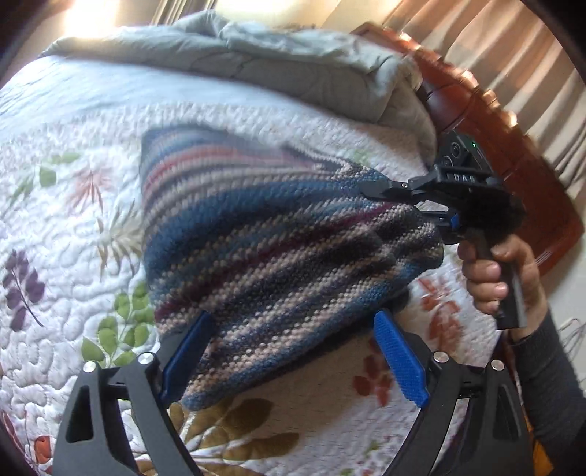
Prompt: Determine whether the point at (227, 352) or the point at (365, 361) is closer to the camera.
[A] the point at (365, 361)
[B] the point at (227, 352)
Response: [B]

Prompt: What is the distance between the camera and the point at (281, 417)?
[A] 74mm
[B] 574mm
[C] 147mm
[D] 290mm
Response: [C]

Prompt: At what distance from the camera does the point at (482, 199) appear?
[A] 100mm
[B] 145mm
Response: [B]

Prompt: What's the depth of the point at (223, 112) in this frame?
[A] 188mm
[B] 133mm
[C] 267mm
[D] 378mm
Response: [D]

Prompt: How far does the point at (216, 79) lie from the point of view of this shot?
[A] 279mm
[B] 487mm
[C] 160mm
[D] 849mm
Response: [B]

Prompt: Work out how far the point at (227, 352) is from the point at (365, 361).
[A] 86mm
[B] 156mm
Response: [B]

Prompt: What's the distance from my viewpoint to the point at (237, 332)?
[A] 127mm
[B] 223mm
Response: [A]

